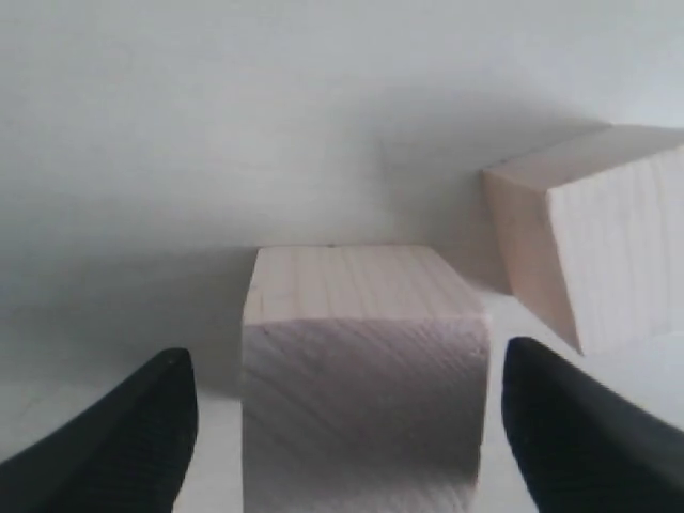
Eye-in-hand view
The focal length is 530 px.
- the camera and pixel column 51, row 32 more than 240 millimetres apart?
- no
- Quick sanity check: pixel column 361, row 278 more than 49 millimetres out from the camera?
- yes
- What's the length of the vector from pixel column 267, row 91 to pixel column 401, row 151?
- It's about 39 millimetres.
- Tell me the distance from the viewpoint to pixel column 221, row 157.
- Somewhere near 139 millimetres.
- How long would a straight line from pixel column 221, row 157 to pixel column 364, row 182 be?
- ~39 millimetres
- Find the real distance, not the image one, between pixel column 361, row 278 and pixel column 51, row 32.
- Somewhere around 96 millimetres.
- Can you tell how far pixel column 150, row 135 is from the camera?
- It's 136 millimetres away.
